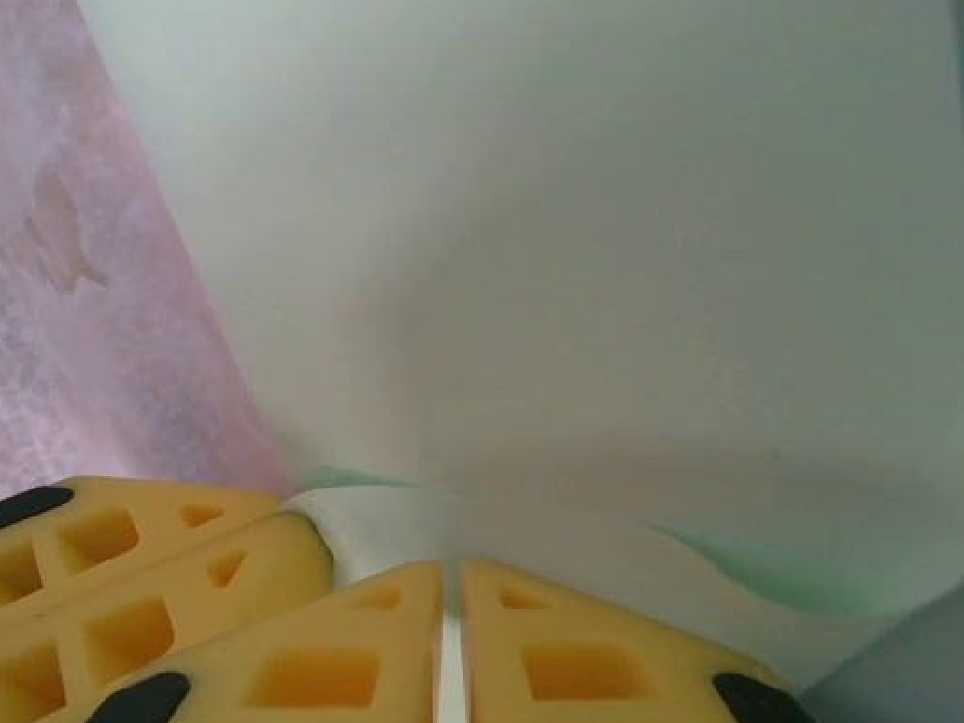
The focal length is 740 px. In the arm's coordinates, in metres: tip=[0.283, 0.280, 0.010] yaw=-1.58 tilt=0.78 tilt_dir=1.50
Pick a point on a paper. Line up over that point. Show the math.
Paper: at (565, 169)
Spot straight below the gripper: (455, 595)
Error right in the picture: about 0.015 m
Error up in the picture: about 0.057 m
Picture right, in the arm's axes = (cos(yaw), sin(yaw)) = (cos(-1.58), sin(-1.58)) = (-0.009, -1.000)
Picture up, in the arm's axes = (-sin(yaw), cos(yaw)) = (1.000, -0.009)
Move = error right * picture right + error up * picture up = 0.015 * (-0.009, -1.000) + 0.057 * (1.000, -0.009) = (0.057, -0.016) m
New position = tip + move = (0.283, 0.280) + (0.057, -0.016) = (0.340, 0.264) m
Distance to move = sqrt(0.057^2 + (-0.016)^2) = 0.059 m
Already lined up (within 0.02 m)? 0.059 >= 0.02, so no
